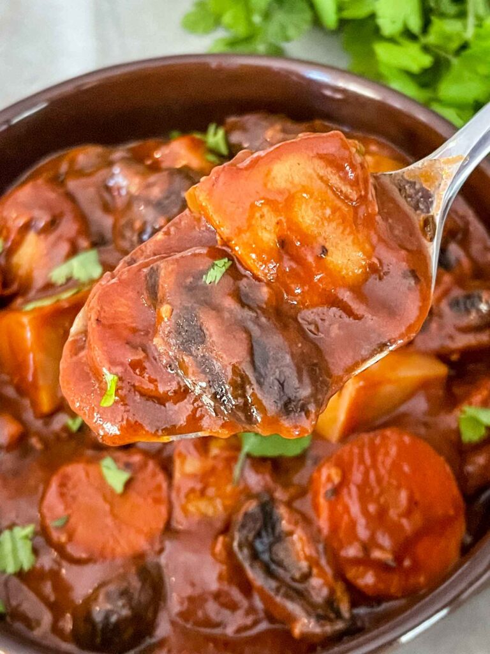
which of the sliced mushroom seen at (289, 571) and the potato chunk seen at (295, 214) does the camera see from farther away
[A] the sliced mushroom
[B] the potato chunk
A
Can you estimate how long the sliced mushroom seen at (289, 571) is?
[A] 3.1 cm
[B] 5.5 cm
A
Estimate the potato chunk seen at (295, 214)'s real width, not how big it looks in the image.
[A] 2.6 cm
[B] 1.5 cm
A
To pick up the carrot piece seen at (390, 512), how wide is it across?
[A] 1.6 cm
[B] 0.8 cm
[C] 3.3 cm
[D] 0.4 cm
C
